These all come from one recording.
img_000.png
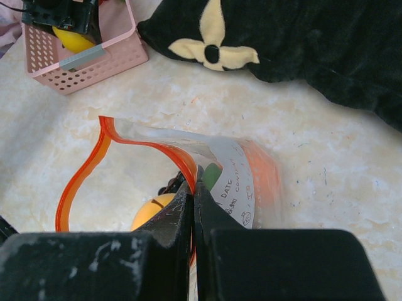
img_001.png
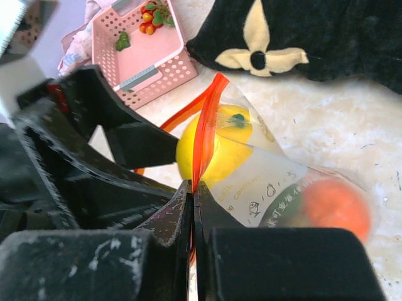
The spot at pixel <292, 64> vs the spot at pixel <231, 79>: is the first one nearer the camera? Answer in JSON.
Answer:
{"value": true}
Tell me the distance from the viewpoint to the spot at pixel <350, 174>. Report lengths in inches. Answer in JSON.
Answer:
{"value_in": 12.7}
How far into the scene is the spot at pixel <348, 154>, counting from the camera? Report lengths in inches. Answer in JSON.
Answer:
{"value_in": 13.1}
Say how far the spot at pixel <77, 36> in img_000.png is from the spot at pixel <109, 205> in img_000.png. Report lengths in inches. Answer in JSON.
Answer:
{"value_in": 12.6}
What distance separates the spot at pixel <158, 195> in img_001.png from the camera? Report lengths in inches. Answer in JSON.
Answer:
{"value_in": 5.8}
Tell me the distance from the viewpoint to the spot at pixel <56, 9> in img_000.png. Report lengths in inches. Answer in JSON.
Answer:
{"value_in": 15.6}
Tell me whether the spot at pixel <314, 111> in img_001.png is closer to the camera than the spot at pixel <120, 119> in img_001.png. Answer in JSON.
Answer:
{"value": false}
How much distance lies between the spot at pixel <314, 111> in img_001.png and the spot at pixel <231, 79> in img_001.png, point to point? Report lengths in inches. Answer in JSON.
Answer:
{"value_in": 6.4}
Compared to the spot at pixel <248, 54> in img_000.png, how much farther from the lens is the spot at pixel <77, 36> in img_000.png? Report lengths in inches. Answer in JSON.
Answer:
{"value_in": 3.5}
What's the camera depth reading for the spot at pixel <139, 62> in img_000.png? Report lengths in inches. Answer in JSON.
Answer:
{"value_in": 18.5}
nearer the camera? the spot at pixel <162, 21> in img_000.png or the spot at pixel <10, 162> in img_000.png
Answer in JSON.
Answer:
{"value": "spot at pixel <162, 21> in img_000.png"}
